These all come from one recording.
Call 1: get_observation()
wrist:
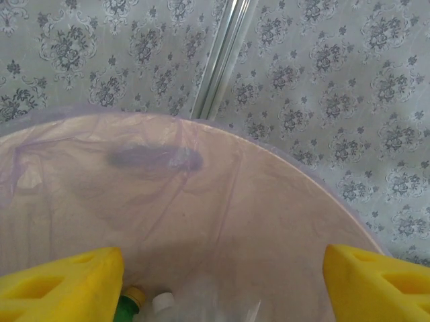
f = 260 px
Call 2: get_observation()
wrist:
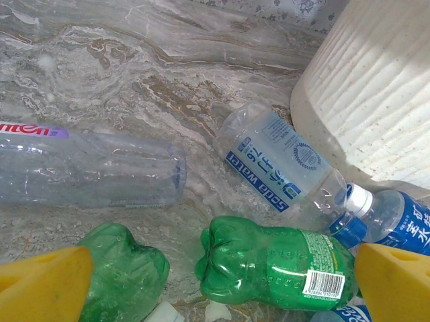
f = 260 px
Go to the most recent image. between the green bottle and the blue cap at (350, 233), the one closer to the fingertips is the green bottle.
